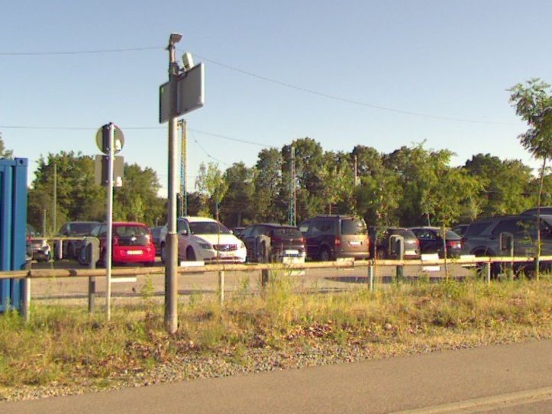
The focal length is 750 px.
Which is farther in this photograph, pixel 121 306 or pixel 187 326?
pixel 121 306

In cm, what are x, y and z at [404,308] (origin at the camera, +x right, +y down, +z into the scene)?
(192, 146, 1128)

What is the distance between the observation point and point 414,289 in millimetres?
12857

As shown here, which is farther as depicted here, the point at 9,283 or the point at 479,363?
the point at 9,283

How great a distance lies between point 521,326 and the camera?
1104cm

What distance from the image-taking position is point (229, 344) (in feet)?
29.9

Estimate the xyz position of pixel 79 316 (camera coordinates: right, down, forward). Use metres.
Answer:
(-2.62, 1.41, 9.97)

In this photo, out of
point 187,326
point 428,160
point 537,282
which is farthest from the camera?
point 537,282

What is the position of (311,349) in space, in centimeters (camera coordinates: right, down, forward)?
(42, 165, 905)

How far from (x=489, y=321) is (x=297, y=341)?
3.54 m

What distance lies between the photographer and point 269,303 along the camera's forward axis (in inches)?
401

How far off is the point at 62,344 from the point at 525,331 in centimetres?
640

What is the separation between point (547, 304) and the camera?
12.4 m

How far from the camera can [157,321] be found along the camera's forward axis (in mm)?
9603

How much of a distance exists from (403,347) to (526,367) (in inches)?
60.7

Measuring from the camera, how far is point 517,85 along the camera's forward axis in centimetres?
1509

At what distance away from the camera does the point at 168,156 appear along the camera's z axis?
9552 mm

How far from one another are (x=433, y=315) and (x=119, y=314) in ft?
15.2

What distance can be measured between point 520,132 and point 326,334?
8.51 meters

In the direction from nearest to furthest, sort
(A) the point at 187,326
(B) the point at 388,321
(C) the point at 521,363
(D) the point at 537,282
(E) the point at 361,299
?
(C) the point at 521,363, (A) the point at 187,326, (B) the point at 388,321, (E) the point at 361,299, (D) the point at 537,282

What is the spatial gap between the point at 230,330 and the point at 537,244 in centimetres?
1235

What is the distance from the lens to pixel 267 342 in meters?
9.24

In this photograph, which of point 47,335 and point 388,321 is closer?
point 47,335
